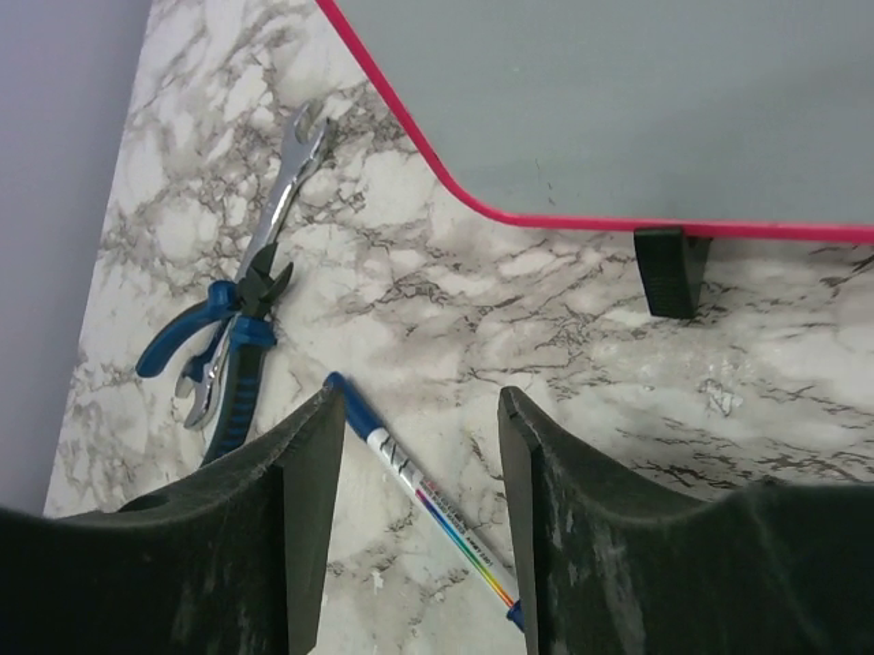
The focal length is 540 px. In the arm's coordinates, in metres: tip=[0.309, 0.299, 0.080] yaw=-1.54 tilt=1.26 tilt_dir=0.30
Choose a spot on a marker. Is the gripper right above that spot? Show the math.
Marker: at (424, 491)
Spot straight below the gripper: (538, 421)
Offset right in the picture: about -0.056 m
Offset up in the picture: about -0.023 m
Picture right, in the arm's axes = (cos(yaw), sin(yaw)) = (cos(-1.54), sin(-1.54)) = (0.031, -1.000)
Picture up, in the arm's axes = (-sin(yaw), cos(yaw)) = (1.000, 0.031)
Move = offset right * picture right + offset up * picture up = -0.056 * (0.031, -1.000) + (-0.023) * (1.000, 0.031) = (-0.025, 0.055) m
Target = tip + move = (0.309, 0.299) + (-0.025, 0.055) = (0.284, 0.354) m
Distance to move = sqrt((-0.025)^2 + 0.055^2) = 0.060 m
Lined up (within 0.02 m)? 0.060 >= 0.02, so no
